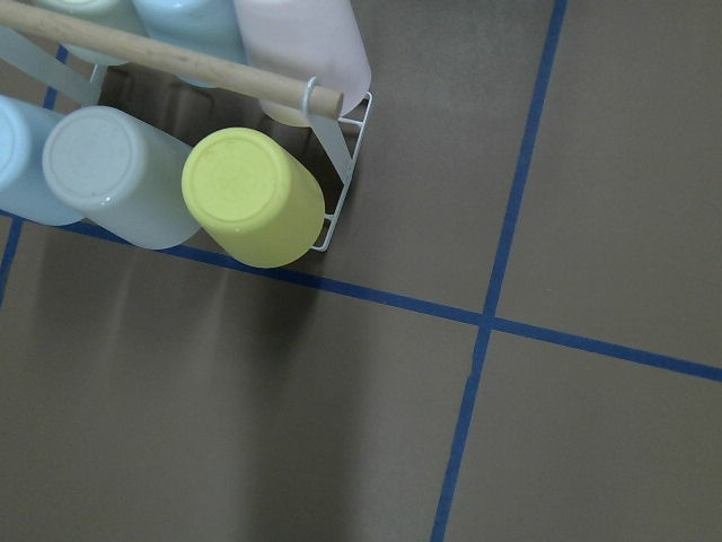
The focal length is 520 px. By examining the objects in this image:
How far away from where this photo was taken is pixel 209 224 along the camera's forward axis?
0.867 feet

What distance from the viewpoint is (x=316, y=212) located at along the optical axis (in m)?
0.322

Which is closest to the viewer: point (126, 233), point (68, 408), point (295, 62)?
point (295, 62)

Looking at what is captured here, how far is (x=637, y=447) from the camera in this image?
39.7 centimetres

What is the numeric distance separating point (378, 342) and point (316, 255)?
86 mm

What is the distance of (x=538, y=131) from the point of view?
1.359 ft

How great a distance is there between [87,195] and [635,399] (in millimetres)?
397

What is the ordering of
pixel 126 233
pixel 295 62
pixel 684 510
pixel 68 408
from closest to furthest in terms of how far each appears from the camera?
pixel 295 62 < pixel 126 233 < pixel 684 510 < pixel 68 408

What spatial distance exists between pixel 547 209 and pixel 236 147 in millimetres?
256

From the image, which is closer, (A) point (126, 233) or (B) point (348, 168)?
(A) point (126, 233)

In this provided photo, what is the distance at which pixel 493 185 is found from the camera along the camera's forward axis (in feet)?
1.358

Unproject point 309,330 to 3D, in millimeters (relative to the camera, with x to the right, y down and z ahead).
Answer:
(-42, 49, 418)

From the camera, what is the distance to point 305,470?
41.2 cm

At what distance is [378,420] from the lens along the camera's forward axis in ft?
1.347

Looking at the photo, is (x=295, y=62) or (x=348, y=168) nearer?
(x=295, y=62)

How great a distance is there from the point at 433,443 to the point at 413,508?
53 mm

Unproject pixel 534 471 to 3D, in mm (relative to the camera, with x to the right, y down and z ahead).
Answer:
(132, 155, 401)

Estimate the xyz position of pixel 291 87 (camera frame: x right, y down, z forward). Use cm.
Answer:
(-3.4, -8.6, 24.8)

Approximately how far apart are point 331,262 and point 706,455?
32.3 centimetres

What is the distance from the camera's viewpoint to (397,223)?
41.7 cm

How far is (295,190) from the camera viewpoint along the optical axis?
0.275m

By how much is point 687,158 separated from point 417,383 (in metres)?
0.274

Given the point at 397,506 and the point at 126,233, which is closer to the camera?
the point at 126,233
